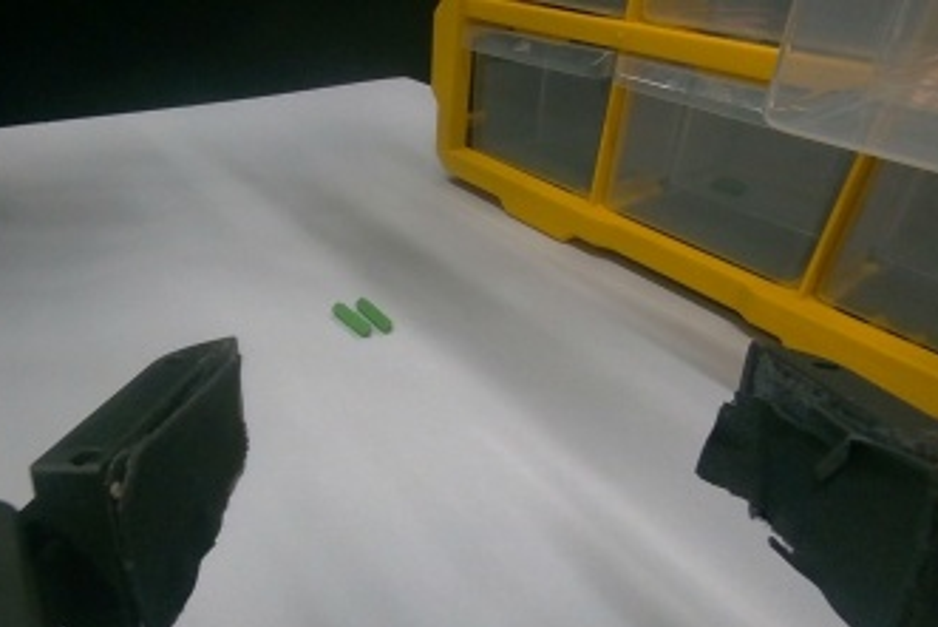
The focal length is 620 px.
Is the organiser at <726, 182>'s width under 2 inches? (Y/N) N
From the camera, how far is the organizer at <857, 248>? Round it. 10 inches
